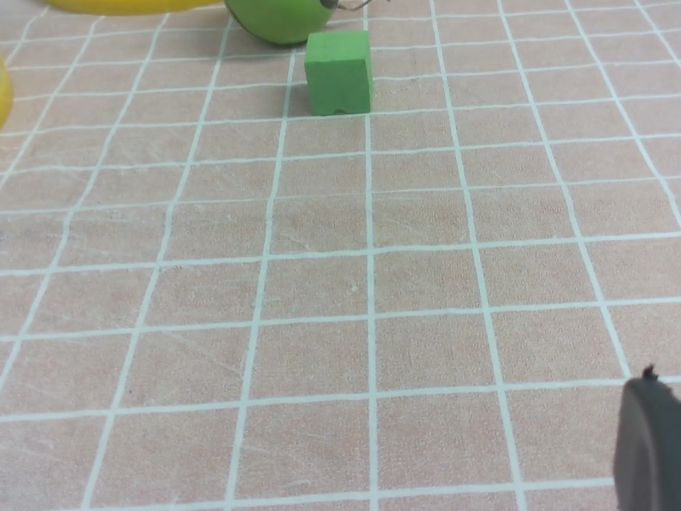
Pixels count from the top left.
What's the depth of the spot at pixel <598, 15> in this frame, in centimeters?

47

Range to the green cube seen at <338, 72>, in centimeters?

39

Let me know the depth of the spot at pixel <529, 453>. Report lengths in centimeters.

24

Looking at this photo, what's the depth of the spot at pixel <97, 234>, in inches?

14

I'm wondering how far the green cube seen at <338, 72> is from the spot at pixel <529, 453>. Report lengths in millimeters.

235

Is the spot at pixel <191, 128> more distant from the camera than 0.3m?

Yes.

